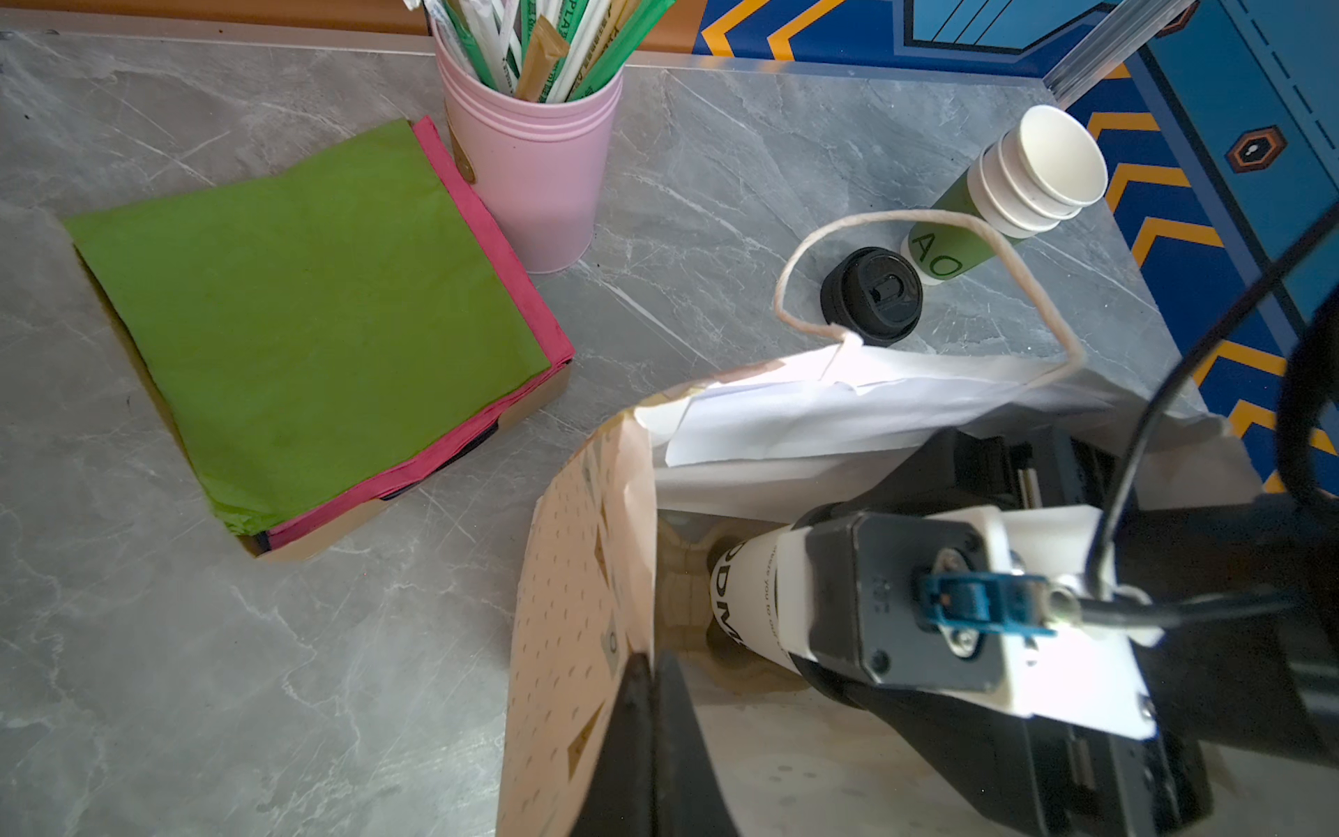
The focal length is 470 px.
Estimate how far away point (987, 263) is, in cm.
53.4
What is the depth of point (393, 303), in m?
0.31
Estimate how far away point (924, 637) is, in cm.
10.0
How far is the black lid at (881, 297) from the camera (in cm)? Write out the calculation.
Real span ≈ 8.8 cm
Endpoints: (832, 271), (919, 318)
Apparent span = √((919 − 832)² + (318 − 271)²) = 99 px
Distance = focal length × real span / apparent span = 470 × 8.8 / 99 = 41.8 cm
